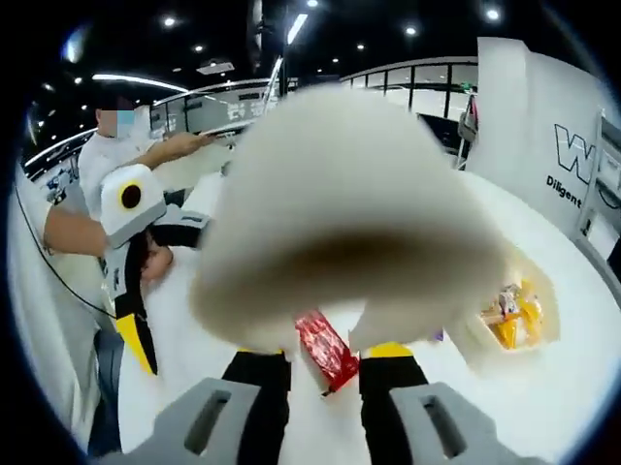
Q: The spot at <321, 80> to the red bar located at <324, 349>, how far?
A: 268.9 cm
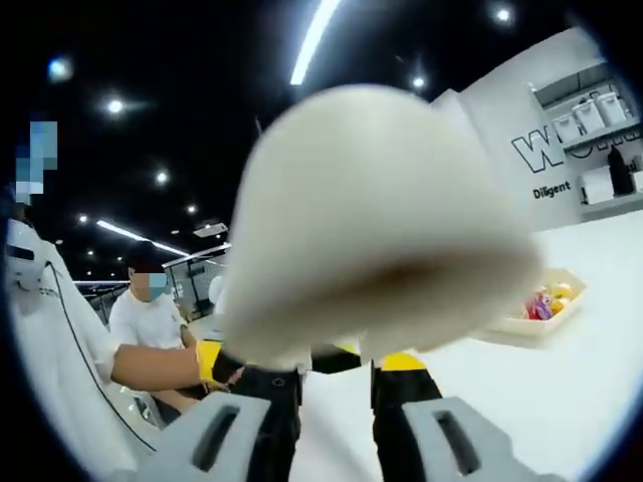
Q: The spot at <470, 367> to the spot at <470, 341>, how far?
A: 6.2 cm
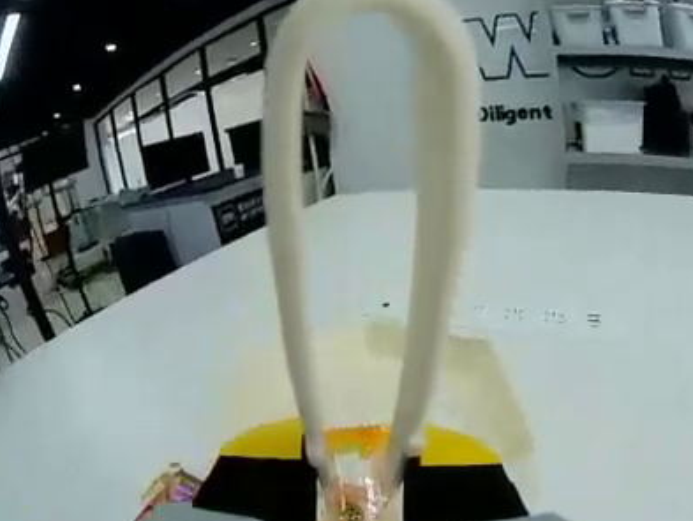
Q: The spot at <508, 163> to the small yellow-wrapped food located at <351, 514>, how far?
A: 255.8 cm
